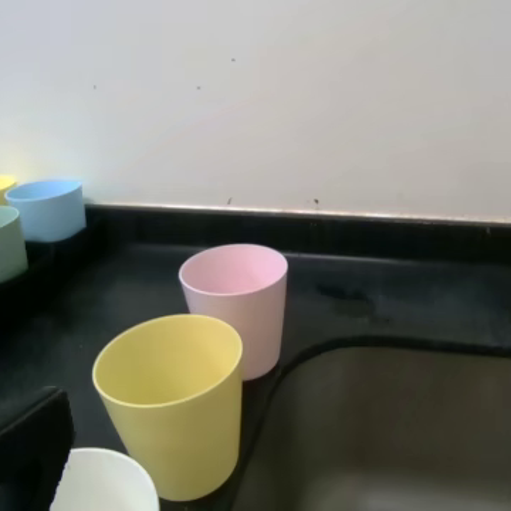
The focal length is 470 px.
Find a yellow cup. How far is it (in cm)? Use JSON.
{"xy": [166, 376], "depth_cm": 28.2}
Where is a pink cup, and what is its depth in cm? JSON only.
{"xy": [233, 276], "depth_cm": 36.5}
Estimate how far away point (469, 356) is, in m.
0.369
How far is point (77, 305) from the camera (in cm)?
45.4
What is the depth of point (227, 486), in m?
0.274
